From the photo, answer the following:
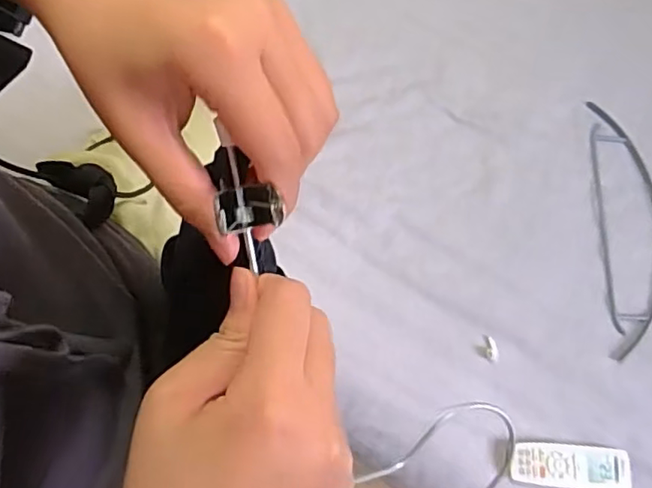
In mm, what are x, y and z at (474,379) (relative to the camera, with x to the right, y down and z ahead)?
(194, 179, 814)

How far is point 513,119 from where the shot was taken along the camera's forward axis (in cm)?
94.0

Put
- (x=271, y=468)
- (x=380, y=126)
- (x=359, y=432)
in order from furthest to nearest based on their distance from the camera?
1. (x=380, y=126)
2. (x=359, y=432)
3. (x=271, y=468)

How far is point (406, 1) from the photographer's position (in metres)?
0.944

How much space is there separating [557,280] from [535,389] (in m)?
0.155

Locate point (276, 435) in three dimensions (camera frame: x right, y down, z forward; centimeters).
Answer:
(-1.5, 5.8, 18.3)

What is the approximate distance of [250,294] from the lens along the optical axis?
0.218 meters

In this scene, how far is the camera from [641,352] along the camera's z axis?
86.0cm

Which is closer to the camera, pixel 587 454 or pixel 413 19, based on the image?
pixel 587 454

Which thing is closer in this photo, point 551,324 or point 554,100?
point 551,324

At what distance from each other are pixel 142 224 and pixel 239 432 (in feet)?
1.153

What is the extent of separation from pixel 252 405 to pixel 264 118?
9.0 centimetres

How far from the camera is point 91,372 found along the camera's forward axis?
296 mm

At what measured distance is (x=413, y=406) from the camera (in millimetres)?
797

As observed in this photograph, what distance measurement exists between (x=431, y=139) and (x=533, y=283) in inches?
9.94

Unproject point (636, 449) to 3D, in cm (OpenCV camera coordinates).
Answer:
(40.3, 26.8, 82.8)

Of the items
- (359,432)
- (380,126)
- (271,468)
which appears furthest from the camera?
(380,126)

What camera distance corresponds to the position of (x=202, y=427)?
186 millimetres

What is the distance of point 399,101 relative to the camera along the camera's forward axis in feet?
2.990

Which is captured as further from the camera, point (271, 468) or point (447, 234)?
point (447, 234)

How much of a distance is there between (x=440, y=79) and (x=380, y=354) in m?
0.431

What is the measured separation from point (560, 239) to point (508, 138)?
0.560 feet

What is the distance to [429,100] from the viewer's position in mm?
921
